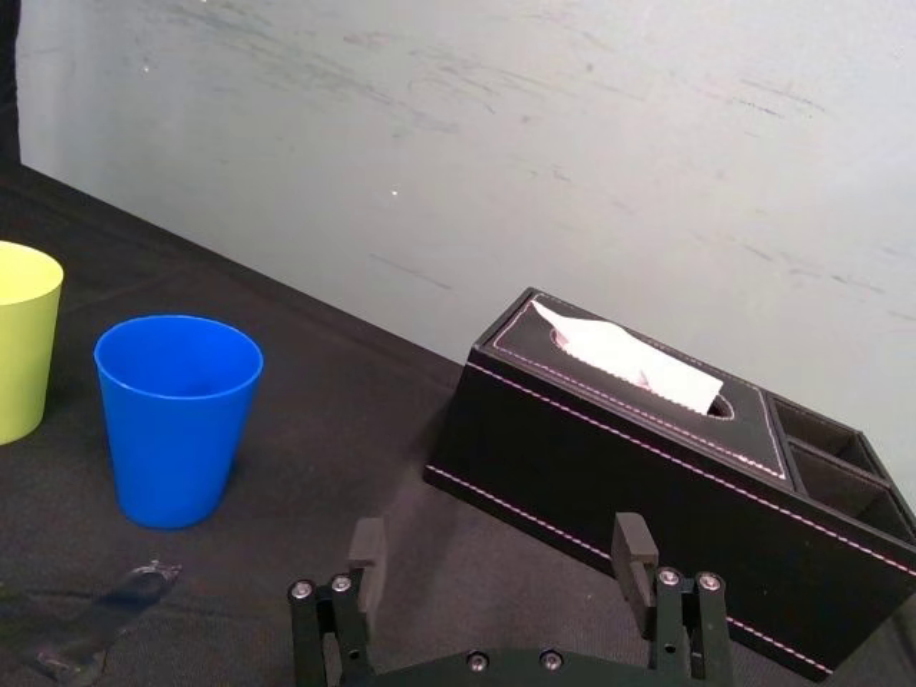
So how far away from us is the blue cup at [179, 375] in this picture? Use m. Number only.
0.267

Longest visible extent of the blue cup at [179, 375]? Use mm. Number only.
95

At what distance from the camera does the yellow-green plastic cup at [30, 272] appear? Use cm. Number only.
26.6

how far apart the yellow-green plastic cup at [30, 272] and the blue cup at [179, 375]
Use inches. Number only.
3.4

